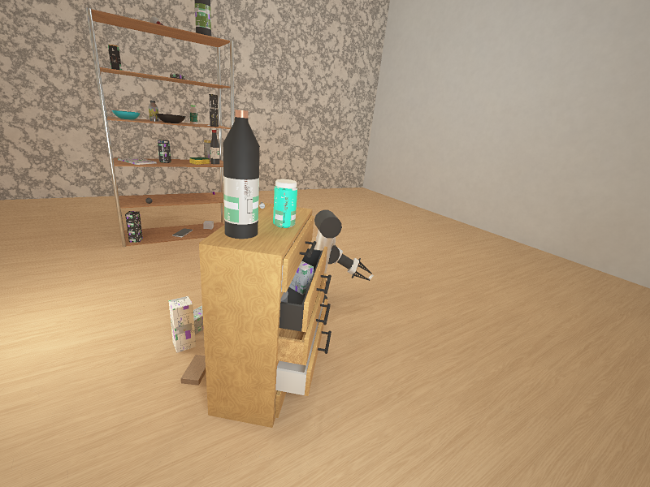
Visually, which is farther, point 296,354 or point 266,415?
point 266,415

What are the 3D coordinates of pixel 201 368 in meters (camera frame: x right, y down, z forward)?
(-0.441, 0.447, 1.111)

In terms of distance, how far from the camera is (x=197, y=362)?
1.133 metres

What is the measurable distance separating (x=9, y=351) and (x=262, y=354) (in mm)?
1009

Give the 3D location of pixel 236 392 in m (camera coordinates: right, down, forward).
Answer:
(-0.263, 0.441, 0.917)

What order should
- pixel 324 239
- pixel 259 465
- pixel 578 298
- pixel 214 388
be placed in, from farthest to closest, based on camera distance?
pixel 578 298 > pixel 324 239 > pixel 214 388 > pixel 259 465

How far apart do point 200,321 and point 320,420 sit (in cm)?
64.5

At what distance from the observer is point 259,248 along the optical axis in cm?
76.4

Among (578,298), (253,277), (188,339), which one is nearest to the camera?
(253,277)

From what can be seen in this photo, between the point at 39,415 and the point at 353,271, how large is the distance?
4.112ft

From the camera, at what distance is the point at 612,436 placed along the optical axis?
1045mm

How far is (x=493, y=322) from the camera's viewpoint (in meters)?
1.616

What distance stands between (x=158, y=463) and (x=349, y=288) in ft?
3.874

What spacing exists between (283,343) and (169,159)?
1745mm

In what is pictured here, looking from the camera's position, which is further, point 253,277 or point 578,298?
point 578,298

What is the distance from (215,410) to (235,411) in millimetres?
63

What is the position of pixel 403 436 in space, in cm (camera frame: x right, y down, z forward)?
(24.5, 60.3, 96.9)

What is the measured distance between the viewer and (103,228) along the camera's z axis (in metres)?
2.252

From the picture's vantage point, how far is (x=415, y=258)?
231.5cm

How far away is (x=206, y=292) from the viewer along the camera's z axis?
2.634 ft

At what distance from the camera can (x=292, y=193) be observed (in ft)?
2.907

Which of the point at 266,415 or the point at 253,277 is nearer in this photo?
the point at 253,277

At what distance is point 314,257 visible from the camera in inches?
46.36
